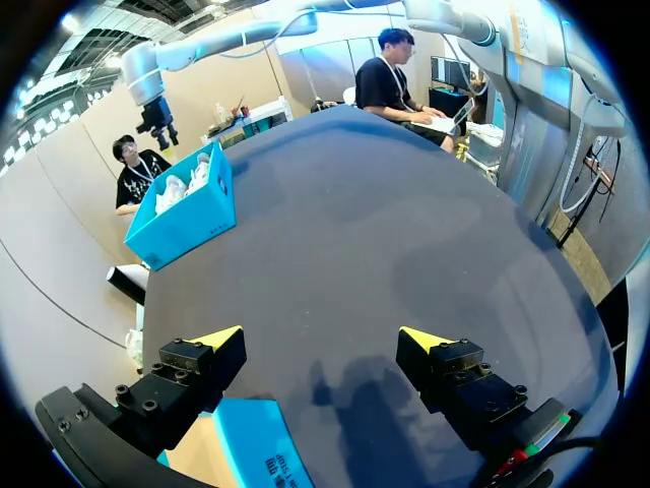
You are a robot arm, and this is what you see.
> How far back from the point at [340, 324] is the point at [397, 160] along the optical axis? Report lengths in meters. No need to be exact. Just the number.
0.23
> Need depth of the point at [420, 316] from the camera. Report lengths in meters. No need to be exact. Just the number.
0.29
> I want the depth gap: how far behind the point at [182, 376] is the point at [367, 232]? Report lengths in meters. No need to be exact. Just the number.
0.35
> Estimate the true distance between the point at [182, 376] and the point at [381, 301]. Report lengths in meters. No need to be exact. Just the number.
0.30
